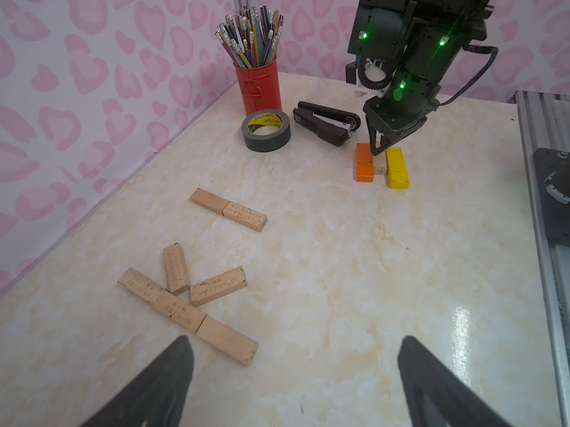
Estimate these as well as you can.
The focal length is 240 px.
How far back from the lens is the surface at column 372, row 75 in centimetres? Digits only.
28.3
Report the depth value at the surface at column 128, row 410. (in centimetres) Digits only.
6.4
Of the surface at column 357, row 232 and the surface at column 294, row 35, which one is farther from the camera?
surface at column 294, row 35
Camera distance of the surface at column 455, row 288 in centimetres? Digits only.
30.6
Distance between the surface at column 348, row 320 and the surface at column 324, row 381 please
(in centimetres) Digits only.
7.0
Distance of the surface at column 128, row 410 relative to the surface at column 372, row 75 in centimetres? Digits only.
33.3
